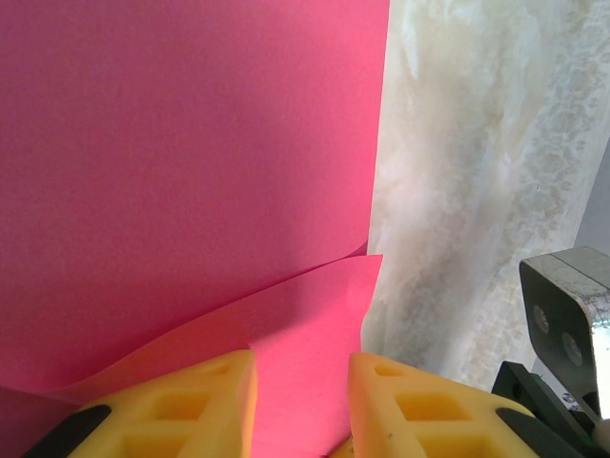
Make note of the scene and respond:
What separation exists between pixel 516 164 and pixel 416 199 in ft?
0.368

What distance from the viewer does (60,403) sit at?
0.203 feet

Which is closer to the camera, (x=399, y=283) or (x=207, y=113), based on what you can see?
(x=207, y=113)

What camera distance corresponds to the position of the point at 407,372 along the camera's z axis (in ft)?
0.254

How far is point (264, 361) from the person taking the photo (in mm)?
96

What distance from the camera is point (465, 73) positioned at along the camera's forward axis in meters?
0.136

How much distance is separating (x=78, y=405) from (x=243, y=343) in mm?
35

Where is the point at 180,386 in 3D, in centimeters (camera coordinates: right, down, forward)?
(-2.2, 2.9, 7.1)

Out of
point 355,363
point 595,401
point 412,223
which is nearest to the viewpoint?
point 355,363

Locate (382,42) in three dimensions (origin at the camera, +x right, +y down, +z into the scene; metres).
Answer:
(0.022, -0.050, 0.098)

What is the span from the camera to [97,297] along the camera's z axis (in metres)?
0.062

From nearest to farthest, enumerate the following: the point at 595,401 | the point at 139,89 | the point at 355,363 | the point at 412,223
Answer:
the point at 139,89 → the point at 355,363 → the point at 595,401 → the point at 412,223

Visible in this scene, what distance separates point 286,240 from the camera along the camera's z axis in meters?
0.091

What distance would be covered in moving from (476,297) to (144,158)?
0.693 feet

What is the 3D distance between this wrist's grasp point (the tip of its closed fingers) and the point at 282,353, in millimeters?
8

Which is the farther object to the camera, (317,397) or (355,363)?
(317,397)

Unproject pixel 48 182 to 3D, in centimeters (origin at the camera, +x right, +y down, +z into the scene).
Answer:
(-3.6, -0.7, 5.3)

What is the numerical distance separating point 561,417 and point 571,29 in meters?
0.215

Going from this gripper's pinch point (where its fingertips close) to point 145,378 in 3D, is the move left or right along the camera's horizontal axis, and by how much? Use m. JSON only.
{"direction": "left", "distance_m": 0.030}

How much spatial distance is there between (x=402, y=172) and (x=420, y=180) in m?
0.014

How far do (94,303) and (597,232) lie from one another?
63.2 cm

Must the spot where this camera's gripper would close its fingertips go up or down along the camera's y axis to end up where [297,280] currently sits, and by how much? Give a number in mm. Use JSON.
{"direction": "up", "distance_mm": 22}

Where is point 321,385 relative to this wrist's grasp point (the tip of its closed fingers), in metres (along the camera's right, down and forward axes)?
(0.007, 0.015, 0.027)

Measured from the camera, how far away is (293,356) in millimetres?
104

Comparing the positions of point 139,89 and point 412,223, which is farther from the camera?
point 412,223

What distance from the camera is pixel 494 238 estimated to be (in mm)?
214

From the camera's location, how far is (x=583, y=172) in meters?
0.377
